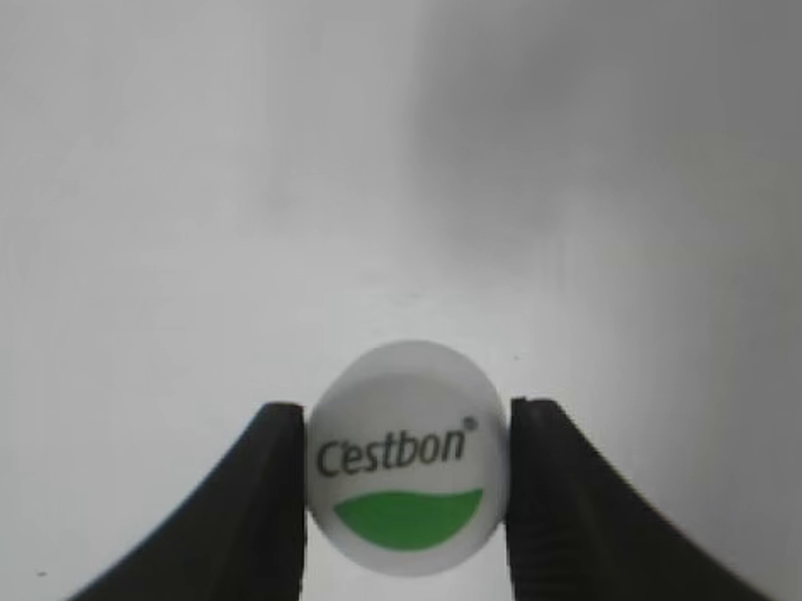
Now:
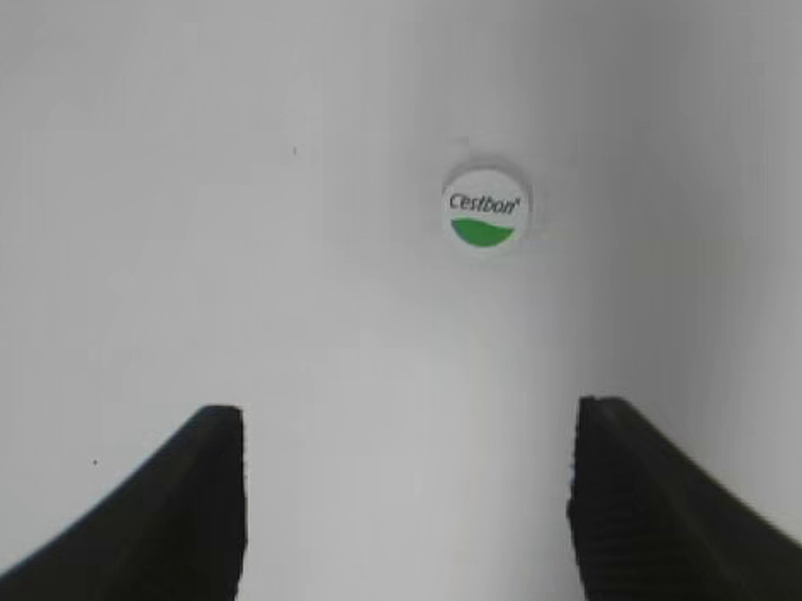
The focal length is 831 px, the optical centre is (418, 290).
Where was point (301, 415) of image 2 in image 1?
hidden
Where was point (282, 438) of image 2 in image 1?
out of view
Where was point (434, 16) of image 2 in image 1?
[504, 6]
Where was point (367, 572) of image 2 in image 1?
out of view
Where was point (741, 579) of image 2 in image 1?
on the gripper
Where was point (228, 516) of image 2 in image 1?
on the gripper
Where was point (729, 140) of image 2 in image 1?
out of view
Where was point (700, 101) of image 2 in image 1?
out of view
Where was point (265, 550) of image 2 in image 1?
out of view
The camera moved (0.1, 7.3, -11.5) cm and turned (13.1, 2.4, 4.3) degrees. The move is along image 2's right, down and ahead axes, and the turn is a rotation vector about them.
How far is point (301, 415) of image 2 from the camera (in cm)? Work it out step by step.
In image 1: hidden, so can't triangulate
Depth: about 28.5 cm
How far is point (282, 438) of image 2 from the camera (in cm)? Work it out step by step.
In image 1: out of view, so can't triangulate
Depth: about 28.7 cm
